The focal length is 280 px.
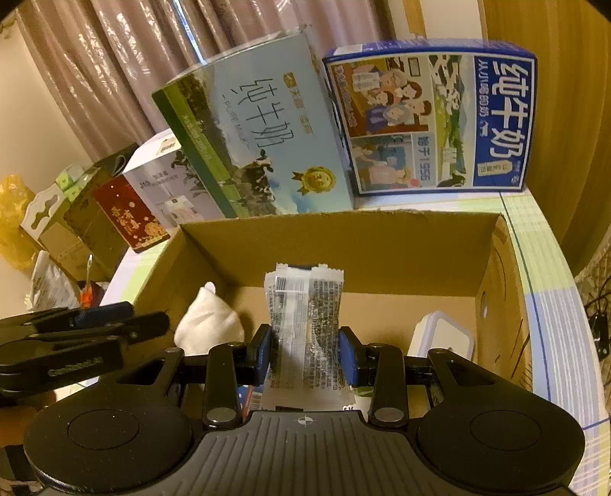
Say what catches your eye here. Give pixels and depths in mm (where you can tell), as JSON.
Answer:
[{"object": "white rounded-square plastic case", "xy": [445, 335], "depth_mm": 227}, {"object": "clear printed plastic sachet", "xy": [306, 321]}]

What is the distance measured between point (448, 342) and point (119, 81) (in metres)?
1.607

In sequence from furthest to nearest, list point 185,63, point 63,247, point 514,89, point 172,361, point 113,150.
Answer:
point 113,150 > point 185,63 > point 63,247 > point 514,89 > point 172,361

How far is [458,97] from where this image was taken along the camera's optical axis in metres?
0.273

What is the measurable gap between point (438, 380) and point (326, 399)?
6.8 centimetres

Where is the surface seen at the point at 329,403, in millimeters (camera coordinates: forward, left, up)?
(123, -11, -66)

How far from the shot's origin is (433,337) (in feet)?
0.742

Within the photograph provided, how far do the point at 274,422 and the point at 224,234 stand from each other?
0.868ft

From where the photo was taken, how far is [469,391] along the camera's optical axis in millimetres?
60

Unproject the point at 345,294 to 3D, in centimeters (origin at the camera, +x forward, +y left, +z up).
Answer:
(33.7, -4.7, -3.7)

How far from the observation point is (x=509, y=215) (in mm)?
332

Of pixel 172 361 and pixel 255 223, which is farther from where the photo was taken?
pixel 255 223

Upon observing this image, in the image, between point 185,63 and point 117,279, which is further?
point 185,63

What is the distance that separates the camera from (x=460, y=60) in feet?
0.764

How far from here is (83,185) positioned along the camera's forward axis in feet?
3.038

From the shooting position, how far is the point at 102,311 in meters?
0.195

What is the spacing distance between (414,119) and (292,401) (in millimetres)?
349

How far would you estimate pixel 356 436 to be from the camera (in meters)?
0.051
